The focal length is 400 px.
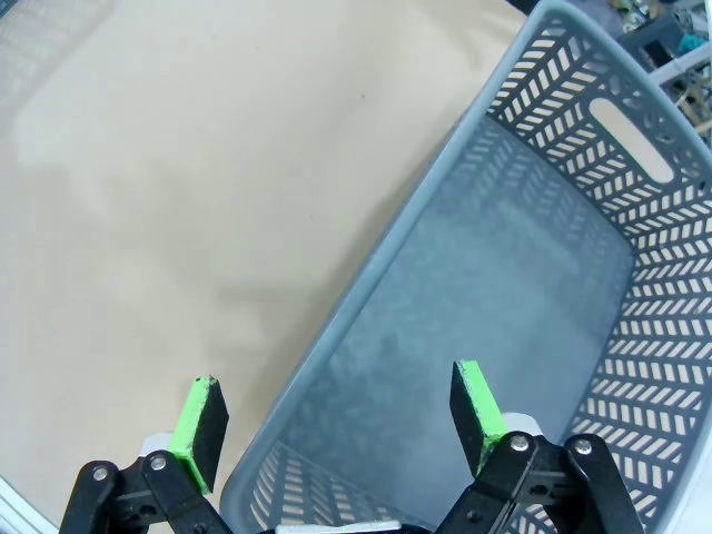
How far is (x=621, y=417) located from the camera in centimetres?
22.7

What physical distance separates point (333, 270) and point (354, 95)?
129mm

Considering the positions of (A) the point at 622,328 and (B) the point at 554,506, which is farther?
(A) the point at 622,328

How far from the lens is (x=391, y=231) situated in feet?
0.44

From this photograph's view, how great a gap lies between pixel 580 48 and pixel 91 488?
295 millimetres

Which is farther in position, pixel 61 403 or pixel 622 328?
pixel 622 328

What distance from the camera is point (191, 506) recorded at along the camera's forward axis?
0.07 meters

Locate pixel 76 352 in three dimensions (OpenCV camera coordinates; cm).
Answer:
(-18.3, 4.9, 21.7)

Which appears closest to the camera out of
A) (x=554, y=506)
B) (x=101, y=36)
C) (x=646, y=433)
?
(x=554, y=506)

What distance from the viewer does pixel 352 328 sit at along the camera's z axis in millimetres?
249

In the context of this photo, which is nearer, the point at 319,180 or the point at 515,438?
the point at 515,438

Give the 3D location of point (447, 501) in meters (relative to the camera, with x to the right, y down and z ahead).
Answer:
(0.065, 0.157, 0.249)

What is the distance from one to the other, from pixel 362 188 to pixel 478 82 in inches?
5.60

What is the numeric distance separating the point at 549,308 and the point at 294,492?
8.54 inches

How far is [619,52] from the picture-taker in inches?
6.81

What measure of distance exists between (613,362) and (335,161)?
259 millimetres

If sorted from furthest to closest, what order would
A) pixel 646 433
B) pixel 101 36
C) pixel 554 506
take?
pixel 101 36, pixel 646 433, pixel 554 506

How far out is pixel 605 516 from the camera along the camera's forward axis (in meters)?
0.06

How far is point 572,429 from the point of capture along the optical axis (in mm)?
265

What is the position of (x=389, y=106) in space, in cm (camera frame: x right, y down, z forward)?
(2.5, -12.4, 27.6)

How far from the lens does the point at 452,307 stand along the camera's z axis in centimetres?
26.3

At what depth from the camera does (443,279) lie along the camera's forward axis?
264 mm

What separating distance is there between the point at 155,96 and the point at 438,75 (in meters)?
0.22
